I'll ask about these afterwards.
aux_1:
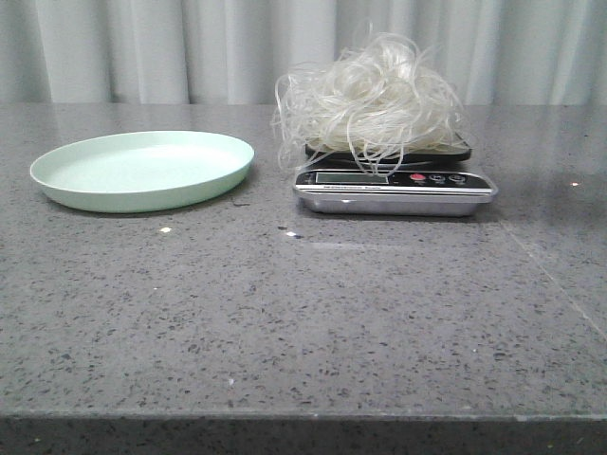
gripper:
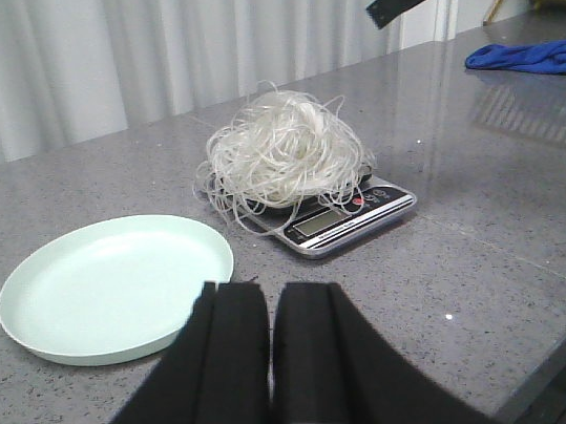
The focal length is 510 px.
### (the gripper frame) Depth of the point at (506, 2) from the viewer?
135.1 cm

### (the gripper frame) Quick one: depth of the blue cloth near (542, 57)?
95.0 cm

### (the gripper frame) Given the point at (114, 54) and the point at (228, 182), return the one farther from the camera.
the point at (114, 54)

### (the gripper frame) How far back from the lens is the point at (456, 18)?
119.4 cm

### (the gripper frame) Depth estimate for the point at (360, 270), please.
44.5 cm

